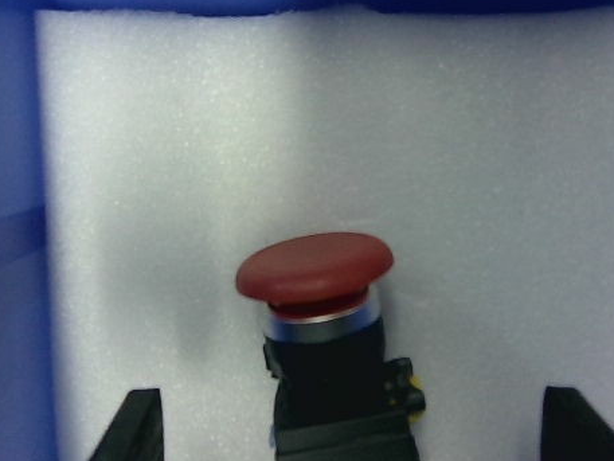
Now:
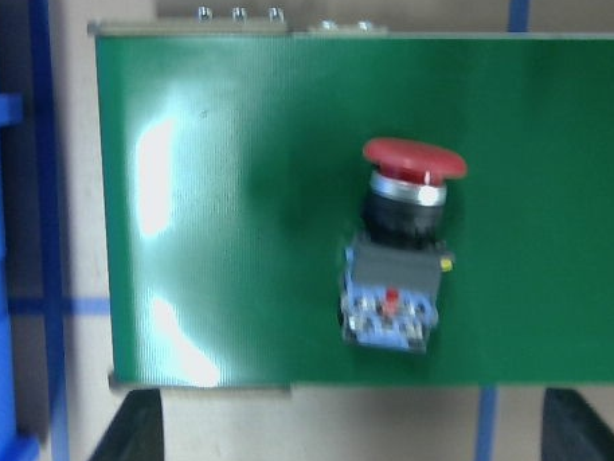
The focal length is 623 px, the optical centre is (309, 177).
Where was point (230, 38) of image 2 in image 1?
out of view
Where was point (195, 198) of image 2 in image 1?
out of view
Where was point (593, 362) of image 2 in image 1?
out of view
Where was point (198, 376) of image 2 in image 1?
out of view
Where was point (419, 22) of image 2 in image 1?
out of view
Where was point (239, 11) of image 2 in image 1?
out of view
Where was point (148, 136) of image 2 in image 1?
out of view
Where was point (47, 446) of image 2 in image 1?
out of view
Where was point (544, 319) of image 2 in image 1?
out of view
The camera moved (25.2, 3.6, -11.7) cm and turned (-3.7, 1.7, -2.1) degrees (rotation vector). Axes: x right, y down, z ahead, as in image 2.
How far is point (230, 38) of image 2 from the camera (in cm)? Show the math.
Same point in image 1: out of view, so can't triangulate
Depth by eye ≈ 24.6 cm
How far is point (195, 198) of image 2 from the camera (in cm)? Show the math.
Same point in image 1: out of view, so can't triangulate
Depth by eye ≈ 25.7 cm
